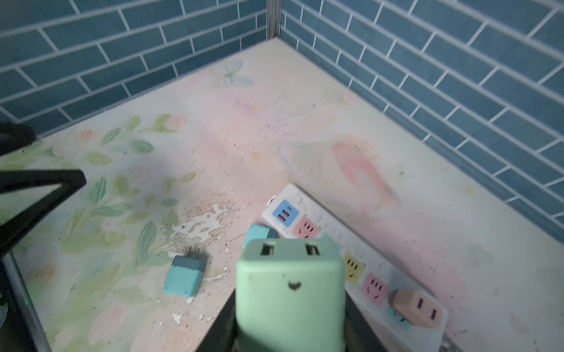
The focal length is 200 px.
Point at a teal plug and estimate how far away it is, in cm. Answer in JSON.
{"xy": [185, 275], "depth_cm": 27.6}
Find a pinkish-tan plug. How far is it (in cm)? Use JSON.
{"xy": [414, 304], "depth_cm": 26.6}
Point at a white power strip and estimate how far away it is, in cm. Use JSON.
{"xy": [420, 339], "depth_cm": 27.4}
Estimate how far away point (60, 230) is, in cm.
30.6
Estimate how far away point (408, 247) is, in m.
0.37
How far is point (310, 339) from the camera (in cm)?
6.8
